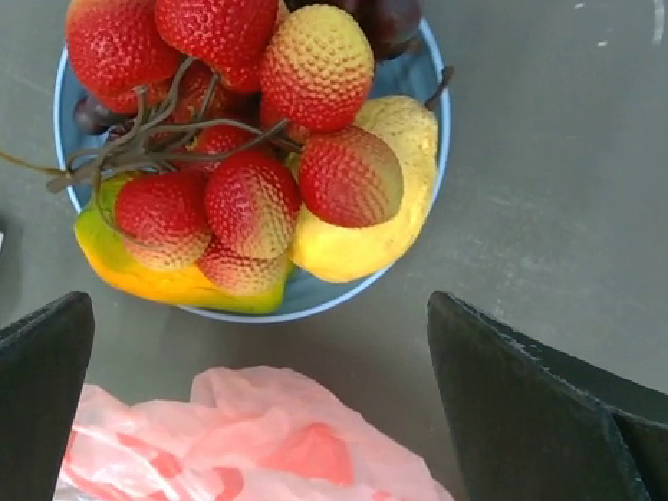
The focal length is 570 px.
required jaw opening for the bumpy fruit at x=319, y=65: 3.5 centimetres.
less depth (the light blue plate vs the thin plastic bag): The thin plastic bag.
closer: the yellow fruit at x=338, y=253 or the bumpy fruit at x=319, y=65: The bumpy fruit.
